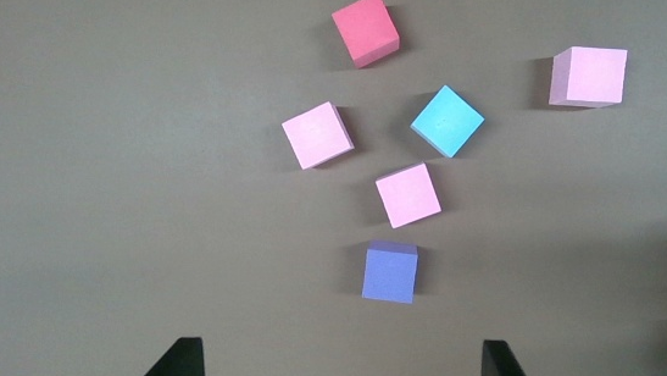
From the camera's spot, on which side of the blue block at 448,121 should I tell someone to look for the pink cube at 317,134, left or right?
left
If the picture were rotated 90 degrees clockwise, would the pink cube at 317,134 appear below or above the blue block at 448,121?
above
